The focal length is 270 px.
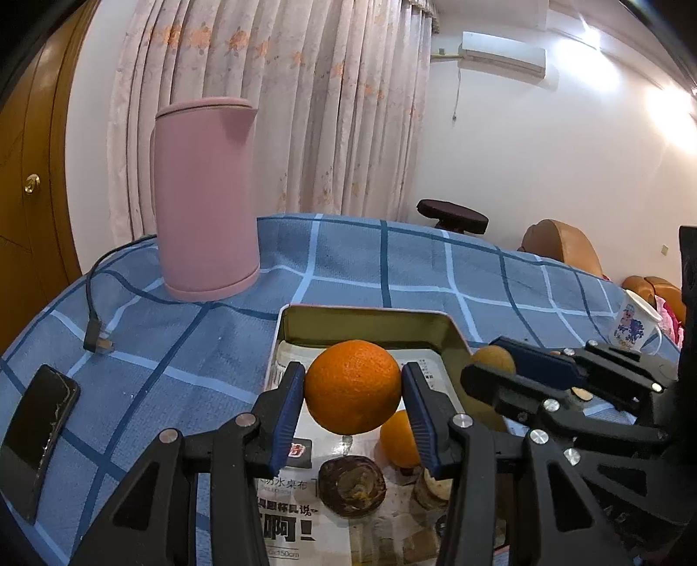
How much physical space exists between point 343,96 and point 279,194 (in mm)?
706

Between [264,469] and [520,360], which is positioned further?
[520,360]

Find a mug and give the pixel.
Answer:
[634,325]

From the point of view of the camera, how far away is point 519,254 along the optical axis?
42.0cm

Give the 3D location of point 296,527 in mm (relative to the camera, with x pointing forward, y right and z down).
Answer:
(106, -31, 126)

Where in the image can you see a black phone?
[37, 440]

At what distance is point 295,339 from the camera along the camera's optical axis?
238 mm

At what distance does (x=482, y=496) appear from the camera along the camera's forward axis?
45 mm

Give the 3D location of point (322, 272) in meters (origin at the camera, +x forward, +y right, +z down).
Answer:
(0.371, -0.040, -0.038)

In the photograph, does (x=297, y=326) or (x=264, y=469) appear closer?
(x=264, y=469)

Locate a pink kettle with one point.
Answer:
(205, 200)

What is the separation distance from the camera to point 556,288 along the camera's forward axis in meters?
0.390

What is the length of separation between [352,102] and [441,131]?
4.363 ft

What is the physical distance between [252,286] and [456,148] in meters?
2.559

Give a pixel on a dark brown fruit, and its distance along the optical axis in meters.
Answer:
(352, 486), 0.118 meters

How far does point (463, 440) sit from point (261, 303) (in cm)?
26.5

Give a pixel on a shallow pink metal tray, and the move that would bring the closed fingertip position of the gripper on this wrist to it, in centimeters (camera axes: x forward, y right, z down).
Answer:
(366, 320), offset (10.2, 1.4, -1.7)

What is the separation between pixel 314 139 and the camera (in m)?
1.182

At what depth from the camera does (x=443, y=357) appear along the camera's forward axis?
0.782 feet

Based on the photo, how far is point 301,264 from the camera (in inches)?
14.89

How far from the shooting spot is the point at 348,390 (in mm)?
102

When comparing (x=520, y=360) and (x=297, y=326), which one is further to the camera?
(x=297, y=326)
